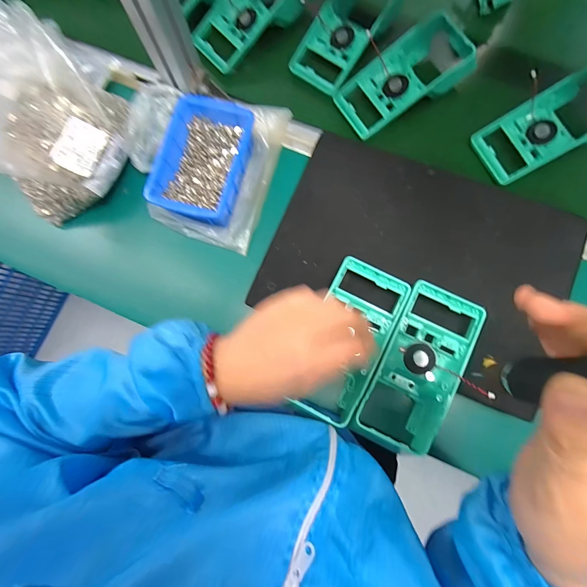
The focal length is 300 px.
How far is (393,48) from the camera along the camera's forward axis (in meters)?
0.41

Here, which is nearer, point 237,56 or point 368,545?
point 368,545

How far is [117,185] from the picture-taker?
1.339ft

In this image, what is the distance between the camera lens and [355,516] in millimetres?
258

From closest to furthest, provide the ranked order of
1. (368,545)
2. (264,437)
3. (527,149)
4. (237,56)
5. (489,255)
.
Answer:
1. (368,545)
2. (264,437)
3. (489,255)
4. (527,149)
5. (237,56)

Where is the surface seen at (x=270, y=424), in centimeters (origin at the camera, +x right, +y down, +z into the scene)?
(-2.5, 14.1, 32.1)

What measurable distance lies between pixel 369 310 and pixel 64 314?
1268 millimetres

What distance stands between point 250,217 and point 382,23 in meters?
0.33

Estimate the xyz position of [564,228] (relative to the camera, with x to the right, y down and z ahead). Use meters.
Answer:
(0.313, -0.075, 0.345)

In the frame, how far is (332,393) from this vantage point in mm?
362

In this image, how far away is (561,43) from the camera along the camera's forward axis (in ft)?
1.71

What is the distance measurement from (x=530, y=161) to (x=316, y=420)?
42.3 centimetres

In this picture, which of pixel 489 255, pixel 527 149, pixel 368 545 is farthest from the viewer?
pixel 527 149

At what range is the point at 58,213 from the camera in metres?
0.39

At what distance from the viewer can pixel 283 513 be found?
227mm

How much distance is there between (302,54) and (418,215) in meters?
0.29

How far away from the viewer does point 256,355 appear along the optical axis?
0.24 metres

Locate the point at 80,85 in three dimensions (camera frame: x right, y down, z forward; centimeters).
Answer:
(-23.3, -22.7, 32.6)

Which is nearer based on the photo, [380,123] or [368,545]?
[368,545]

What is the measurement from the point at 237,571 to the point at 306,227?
318mm

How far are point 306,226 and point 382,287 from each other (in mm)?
117

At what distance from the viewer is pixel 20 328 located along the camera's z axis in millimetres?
1014

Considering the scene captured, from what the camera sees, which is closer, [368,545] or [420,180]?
[368,545]
